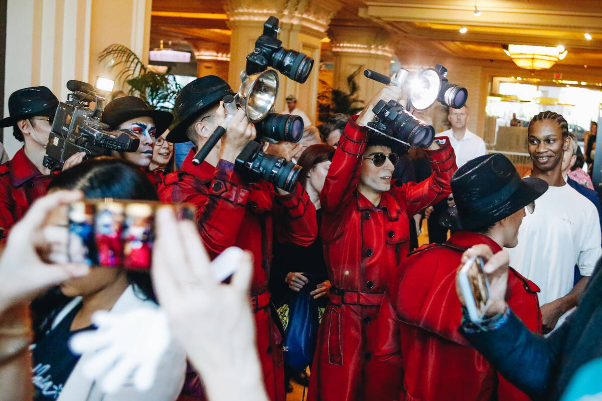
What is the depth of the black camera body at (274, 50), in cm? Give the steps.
Endpoints: (277, 18), (247, 75)
Physical size ≈ 20.4 cm
Apparent size = √((277 − 247)² + (75 − 18)²) = 64 px
Focal length ≈ 620 px
Depth = focal length × physical size ÷ apparent size = 620 × 20.4 ÷ 64 = 197.6 cm
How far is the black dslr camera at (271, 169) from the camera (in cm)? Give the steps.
Endpoints: (239, 154), (295, 186)
Physical size ≈ 19.6 cm
Apparent size = √((295 − 239)² + (186 − 154)²) = 64 px
Depth = focal length × physical size ÷ apparent size = 620 × 19.6 ÷ 64 = 189.9 cm
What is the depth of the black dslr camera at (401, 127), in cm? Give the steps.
Endpoints: (372, 110), (434, 138)
Physical size ≈ 25.5 cm
Apparent size = √((434 − 372)² + (138 − 110)²) = 68 px
Depth = focal length × physical size ÷ apparent size = 620 × 25.5 ÷ 68 = 232.5 cm
